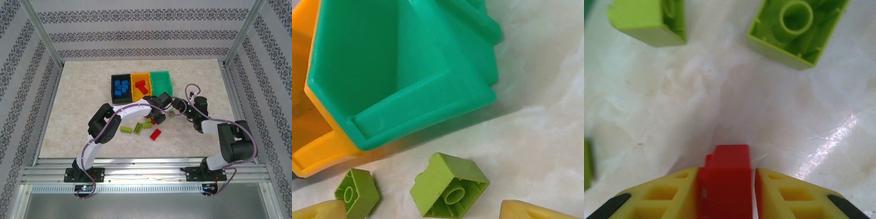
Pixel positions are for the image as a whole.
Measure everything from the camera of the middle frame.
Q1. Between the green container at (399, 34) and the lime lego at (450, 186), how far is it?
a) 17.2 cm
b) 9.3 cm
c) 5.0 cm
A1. a

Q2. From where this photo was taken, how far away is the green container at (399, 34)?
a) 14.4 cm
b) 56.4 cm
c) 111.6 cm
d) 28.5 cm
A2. d

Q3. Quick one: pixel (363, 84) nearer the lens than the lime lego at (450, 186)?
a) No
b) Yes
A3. a

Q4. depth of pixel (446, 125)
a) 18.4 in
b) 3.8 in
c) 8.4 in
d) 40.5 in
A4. c

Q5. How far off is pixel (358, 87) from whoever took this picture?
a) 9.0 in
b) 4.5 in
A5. a

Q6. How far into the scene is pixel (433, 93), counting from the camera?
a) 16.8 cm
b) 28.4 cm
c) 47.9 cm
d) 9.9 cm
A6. a

